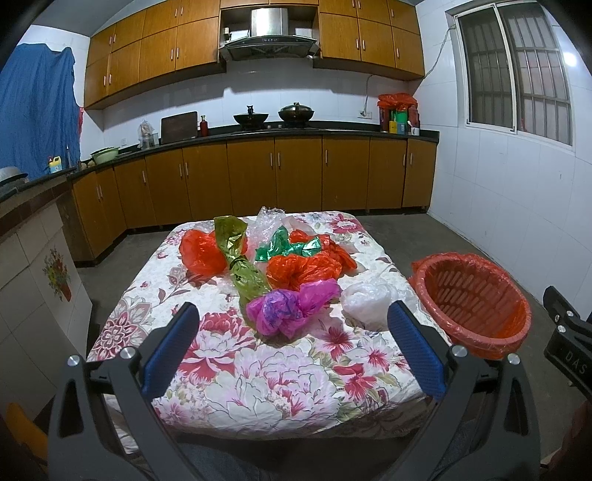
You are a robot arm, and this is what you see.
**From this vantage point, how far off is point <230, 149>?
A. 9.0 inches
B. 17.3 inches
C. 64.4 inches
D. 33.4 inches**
C

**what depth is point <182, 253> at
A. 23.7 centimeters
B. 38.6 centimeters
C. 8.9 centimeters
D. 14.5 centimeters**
B

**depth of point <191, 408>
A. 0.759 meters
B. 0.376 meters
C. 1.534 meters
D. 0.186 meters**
D

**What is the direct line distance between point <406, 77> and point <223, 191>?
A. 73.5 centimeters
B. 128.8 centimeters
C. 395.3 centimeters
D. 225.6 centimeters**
D

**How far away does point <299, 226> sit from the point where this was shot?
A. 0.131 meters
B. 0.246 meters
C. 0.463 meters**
C

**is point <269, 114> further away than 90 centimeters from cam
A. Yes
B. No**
A

